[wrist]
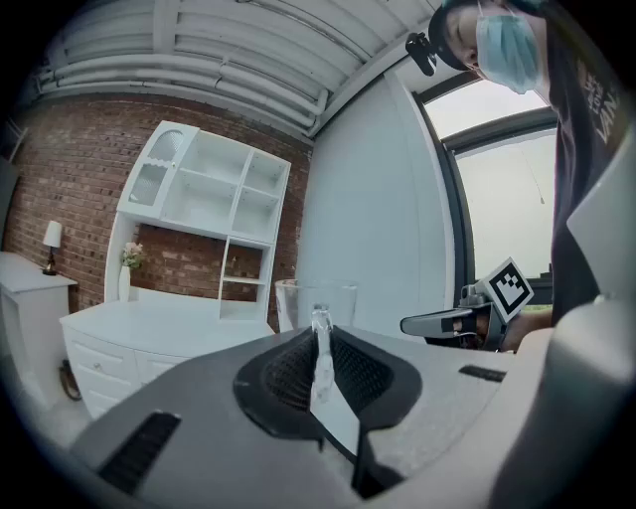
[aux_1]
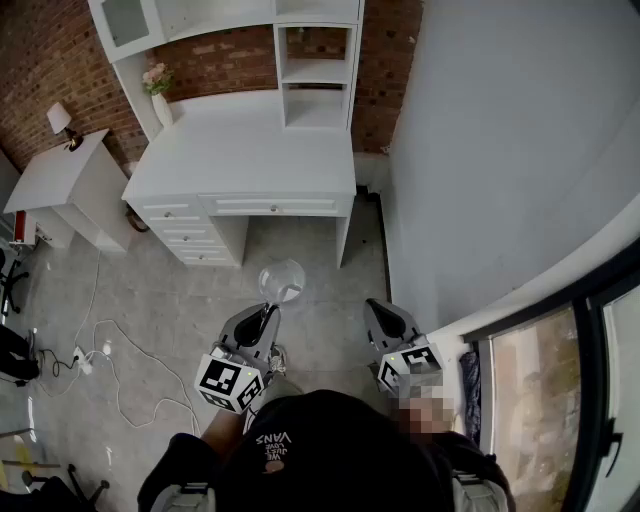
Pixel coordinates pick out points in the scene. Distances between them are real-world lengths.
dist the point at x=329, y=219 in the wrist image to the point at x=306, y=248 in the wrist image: 0.35 meters.
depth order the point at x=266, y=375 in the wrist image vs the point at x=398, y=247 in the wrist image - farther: The point at x=398, y=247 in the wrist image.
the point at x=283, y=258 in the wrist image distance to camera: 1.33 meters.
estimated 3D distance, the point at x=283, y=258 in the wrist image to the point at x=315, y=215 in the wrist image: 0.48 meters.
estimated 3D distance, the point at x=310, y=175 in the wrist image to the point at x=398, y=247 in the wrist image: 1.28 meters.
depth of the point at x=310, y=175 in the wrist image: 1.49 meters.
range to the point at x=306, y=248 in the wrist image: 1.27 meters.
